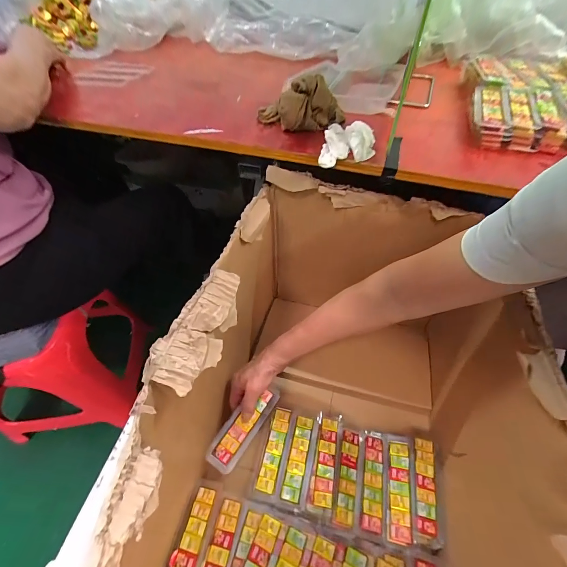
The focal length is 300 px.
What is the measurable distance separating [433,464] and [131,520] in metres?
0.426

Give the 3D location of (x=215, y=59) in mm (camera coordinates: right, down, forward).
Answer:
(-157, -520, 698)

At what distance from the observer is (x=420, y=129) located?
47.1 cm

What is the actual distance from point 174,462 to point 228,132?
49.7 cm

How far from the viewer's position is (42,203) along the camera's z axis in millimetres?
550

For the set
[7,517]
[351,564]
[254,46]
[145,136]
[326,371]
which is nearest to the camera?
[351,564]

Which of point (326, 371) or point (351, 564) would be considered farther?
point (326, 371)

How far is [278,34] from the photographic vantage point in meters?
0.631

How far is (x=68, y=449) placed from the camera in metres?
1.177

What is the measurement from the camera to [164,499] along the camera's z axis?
41.5 centimetres

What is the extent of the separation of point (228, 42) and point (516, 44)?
1.936ft

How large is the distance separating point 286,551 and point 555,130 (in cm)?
67.7

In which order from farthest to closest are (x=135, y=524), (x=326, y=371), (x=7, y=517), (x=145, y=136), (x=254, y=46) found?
1. (x=7, y=517)
2. (x=254, y=46)
3. (x=326, y=371)
4. (x=145, y=136)
5. (x=135, y=524)

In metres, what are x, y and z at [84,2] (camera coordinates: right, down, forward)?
(-0.533, -0.752, 0.805)

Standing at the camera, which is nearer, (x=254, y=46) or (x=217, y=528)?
(x=217, y=528)

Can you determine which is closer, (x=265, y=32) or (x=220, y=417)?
(x=220, y=417)

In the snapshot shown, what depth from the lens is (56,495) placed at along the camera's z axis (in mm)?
1104

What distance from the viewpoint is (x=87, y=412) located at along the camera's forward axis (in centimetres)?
74.1

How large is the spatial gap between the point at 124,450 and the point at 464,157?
53.1 cm

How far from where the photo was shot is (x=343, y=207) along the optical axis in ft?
1.527

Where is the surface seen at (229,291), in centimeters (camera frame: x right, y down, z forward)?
(-6.4, 1.0, 35.6)

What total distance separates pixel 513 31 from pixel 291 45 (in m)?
0.433

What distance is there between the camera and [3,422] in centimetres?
72.8
